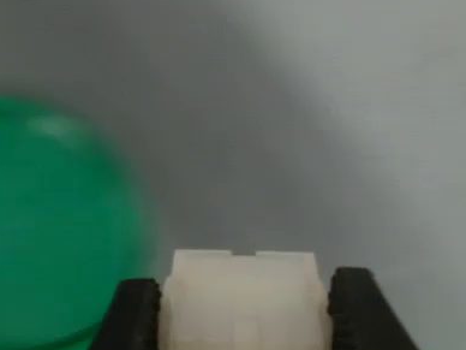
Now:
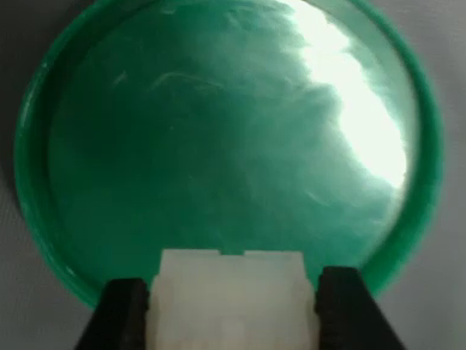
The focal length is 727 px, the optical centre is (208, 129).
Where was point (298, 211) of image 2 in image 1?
[66, 253]
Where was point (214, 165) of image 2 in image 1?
out of view
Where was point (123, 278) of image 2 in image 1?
on the gripper
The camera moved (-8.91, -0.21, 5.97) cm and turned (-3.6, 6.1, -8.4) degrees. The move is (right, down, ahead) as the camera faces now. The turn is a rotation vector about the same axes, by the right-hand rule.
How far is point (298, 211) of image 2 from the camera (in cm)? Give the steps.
Match in image 1: (66, 253)
Lens distortion: small
Corrected for the turn = (66, 253) rotated by (3.6, -6.1, 8.4) degrees = (-28, 181)
Parallax in x = -28 - 298 = -326 px
Pixels from centre = -28 - 208 = -236 px
Depth = (focal length * move right - pixels from centre * move ahead) / parallax = (727 * (-8.91) - (-236) * 5.97) / (-326) = (-6477.57 - (-1408.92)) / (-326) = -5068.65 / (-326) = 15.5 cm
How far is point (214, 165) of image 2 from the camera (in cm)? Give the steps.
Match in image 1: out of view, so can't triangulate
Depth by eye: about 15.1 cm
